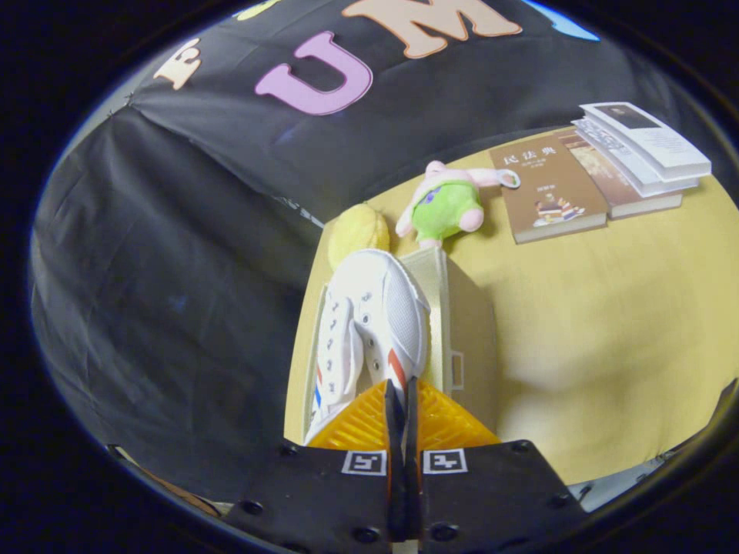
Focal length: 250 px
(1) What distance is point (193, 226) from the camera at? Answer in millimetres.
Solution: 670
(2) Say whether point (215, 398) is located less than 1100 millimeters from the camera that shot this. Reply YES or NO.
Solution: YES
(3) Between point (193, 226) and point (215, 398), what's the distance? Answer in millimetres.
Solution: 607
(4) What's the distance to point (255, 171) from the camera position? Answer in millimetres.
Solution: 801
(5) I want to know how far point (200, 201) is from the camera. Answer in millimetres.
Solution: 702
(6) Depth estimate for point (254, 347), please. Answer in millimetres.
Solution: 707
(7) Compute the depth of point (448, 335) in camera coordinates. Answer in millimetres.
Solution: 211
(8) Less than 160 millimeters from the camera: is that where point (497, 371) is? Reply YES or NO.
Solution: NO
